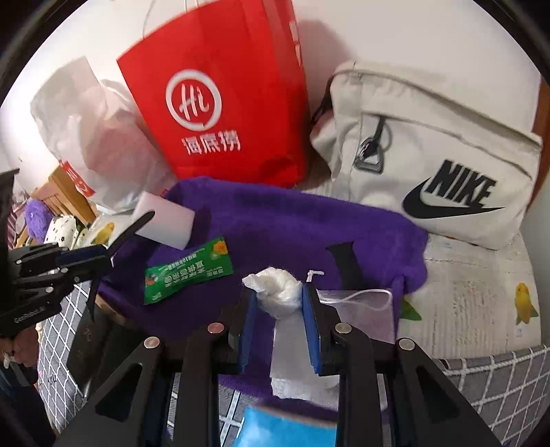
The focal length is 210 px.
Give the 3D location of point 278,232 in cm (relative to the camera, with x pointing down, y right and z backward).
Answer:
(-0.1, 0.0, -25.6)

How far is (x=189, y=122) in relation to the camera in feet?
0.77

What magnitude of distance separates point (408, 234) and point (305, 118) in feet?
0.65

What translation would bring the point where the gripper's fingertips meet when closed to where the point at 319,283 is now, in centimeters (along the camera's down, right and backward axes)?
(1.3, 4.0, -8.0)

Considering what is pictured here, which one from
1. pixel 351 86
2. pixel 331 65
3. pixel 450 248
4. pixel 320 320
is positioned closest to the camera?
pixel 320 320

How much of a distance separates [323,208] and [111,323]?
26.7cm

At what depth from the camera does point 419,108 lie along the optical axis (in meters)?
0.15

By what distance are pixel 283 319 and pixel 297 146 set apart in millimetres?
209

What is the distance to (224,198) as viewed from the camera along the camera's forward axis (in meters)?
0.29

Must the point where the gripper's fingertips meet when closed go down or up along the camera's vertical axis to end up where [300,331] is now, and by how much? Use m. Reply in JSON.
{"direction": "down", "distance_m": 0.018}

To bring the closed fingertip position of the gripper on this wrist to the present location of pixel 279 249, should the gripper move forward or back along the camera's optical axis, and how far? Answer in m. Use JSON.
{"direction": "forward", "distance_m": 0.114}

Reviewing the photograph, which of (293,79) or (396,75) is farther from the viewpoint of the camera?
(293,79)

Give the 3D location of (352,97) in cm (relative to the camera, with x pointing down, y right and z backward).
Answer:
(-14.8, 7.9, -18.6)

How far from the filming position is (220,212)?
291mm

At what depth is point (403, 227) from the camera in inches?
7.64

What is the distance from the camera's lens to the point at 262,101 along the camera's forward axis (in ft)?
0.64

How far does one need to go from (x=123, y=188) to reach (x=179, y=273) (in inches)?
8.17

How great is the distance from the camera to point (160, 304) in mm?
217

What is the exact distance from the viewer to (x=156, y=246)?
274mm

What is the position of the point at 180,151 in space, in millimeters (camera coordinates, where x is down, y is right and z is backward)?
(-127, -152, -283)

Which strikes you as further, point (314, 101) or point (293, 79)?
point (314, 101)

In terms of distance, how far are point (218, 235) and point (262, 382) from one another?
18.5 cm

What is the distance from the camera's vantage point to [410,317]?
0.17 metres

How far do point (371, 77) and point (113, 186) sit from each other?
0.41 m

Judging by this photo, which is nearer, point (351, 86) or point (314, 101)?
point (351, 86)

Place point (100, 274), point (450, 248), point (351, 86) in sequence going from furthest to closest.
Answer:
point (450, 248) → point (351, 86) → point (100, 274)

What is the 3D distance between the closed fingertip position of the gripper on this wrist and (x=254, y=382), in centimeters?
9.6
